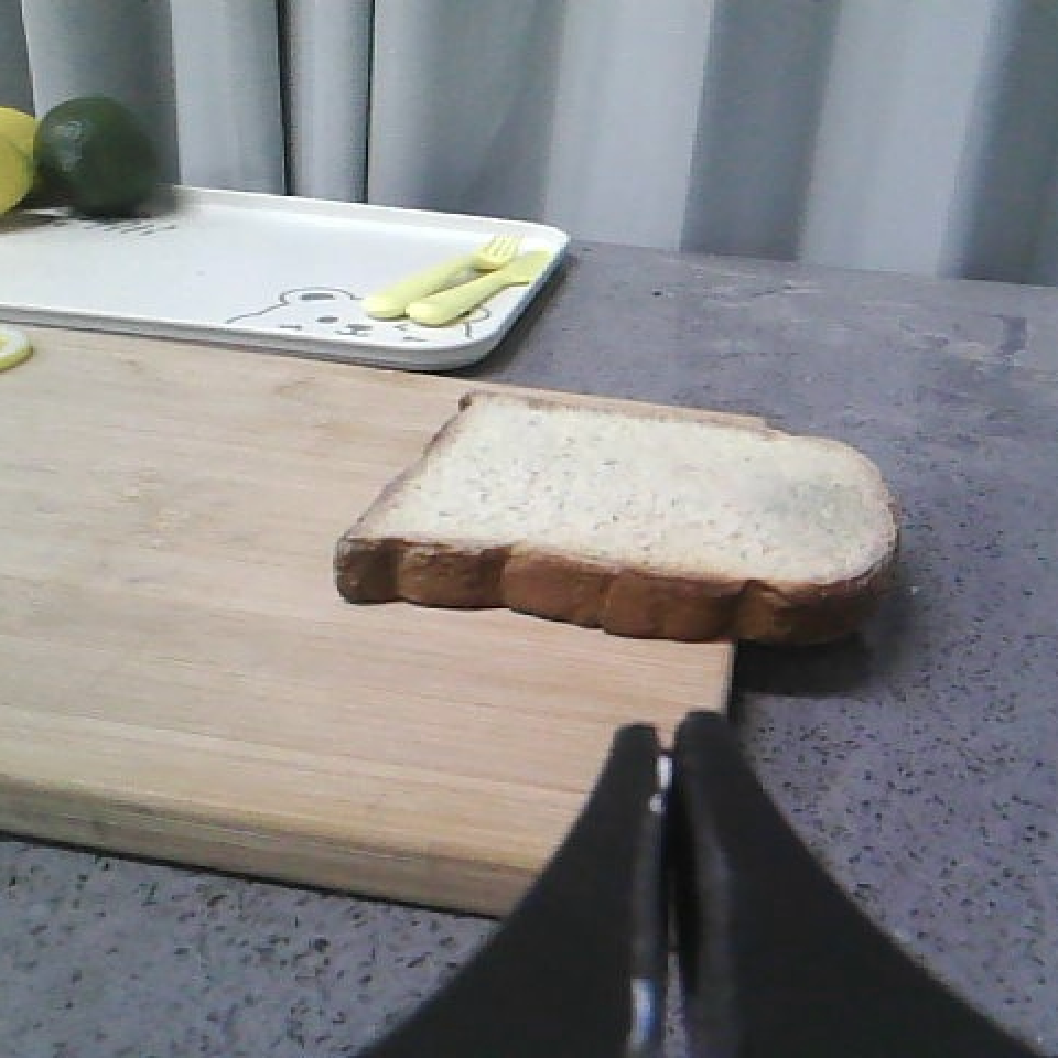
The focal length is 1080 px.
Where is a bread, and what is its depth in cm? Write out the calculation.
Pixel: (664, 523)
Opposite edges: (386, 489), (893, 553)
Span in the image = sqrt((893 - 386)^2 + (553 - 489)^2) = 511 px
Physical span: about 13.5 cm
Depth = focal length * physical span / span in the image = 1080 * 13.5 / 511 = 28.5 cm
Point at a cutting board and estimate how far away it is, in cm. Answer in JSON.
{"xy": [179, 699], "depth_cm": 23.2}
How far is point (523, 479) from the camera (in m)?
0.304
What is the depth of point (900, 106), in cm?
69.5
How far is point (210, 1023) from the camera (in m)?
0.183
